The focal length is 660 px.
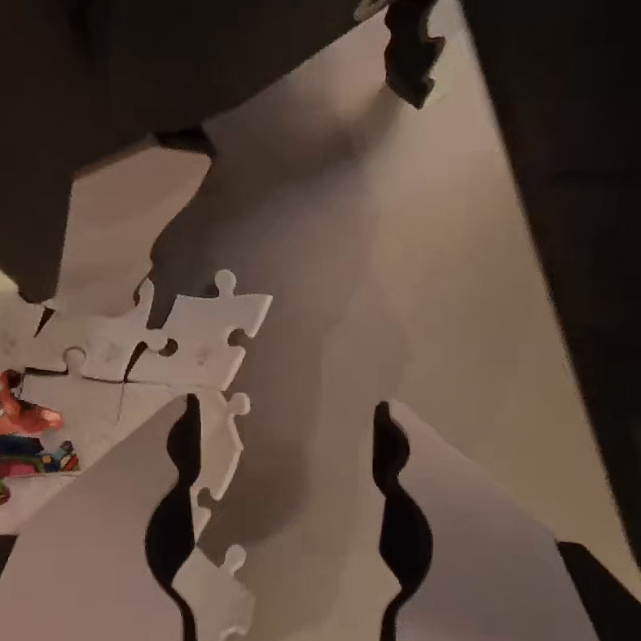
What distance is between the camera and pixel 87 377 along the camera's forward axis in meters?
0.170

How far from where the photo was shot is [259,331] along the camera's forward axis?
18.6cm

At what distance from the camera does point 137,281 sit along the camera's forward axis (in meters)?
0.143

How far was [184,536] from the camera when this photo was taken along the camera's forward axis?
10.2 centimetres

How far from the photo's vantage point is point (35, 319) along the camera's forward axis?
170mm

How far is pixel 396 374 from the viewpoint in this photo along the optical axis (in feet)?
0.631

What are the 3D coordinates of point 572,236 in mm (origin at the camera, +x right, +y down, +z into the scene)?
(16, -4, 44)

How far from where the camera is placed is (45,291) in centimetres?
11.4

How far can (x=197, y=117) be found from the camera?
87 millimetres

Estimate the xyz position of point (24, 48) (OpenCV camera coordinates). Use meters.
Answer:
(-0.026, -0.023, 0.063)

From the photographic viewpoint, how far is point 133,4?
60 millimetres
